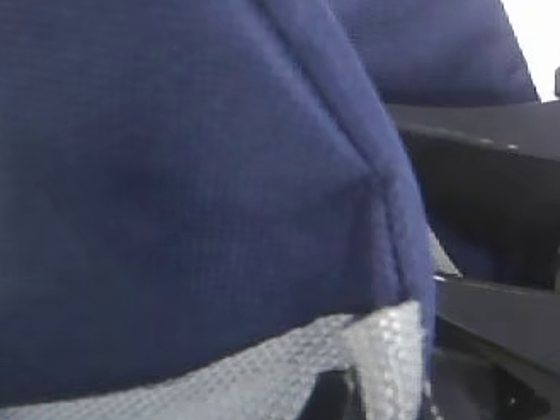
Query: Let me know the depth of point column 286, row 213. Answer in mm. A rough figure will do. Reply in plain English.
Result: 117 mm, roughly.
Query: From where this photo was taken, how far away is point column 220, row 203 (mm)? A rough figure will do. Reply in plain English.
Result: Around 118 mm.
Query: Measure point column 128, row 198 to point column 286, row 213, straight line. Answer in mm. A rough figure will do. Reply in plain English.
Result: Roughly 22 mm.
Query: What's the distance between point column 220, row 203 and point column 235, row 255 (mm)? A rough figure will do. Reply in plain English.
Result: It's about 9 mm.
Query: Distance of point column 235, row 255 from the lens (mm)? A rough figure will do. Reply in plain English.
Result: Maybe 121 mm.
Query: How far is point column 97, row 252 away from point column 288, row 172 (mm)? A rough figure will do. Reply in plain English.
Result: Just about 32 mm.
